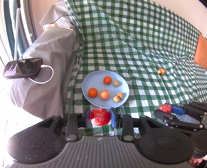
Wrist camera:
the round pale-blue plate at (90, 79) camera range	16.4 inches
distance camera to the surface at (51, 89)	9.9 inches
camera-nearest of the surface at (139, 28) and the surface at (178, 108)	the surface at (178, 108)
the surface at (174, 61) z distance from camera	23.6 inches
